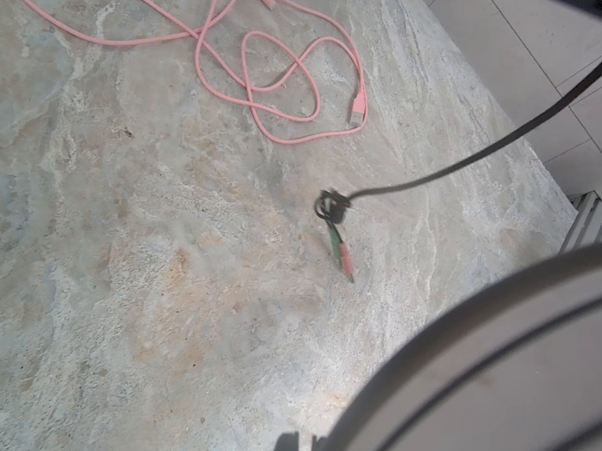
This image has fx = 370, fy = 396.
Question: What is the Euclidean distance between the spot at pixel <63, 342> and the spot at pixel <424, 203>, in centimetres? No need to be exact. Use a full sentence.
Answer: In the real scene, the spot at pixel <63, 342> and the spot at pixel <424, 203> are separated by 39 centimetres, point to point.

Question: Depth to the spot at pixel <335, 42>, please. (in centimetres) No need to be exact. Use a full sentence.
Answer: The depth of the spot at pixel <335, 42> is 48 centimetres.

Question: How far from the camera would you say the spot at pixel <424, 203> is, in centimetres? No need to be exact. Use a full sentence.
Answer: In camera coordinates, the spot at pixel <424, 203> has a depth of 46 centimetres.

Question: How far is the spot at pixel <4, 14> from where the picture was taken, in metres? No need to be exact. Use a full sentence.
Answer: The spot at pixel <4, 14> appears at a camera distance of 0.32 metres.

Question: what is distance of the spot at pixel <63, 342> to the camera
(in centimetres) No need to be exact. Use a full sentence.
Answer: From where the picture was taken, the spot at pixel <63, 342> is about 26 centimetres away.

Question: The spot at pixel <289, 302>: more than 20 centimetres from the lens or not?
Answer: yes

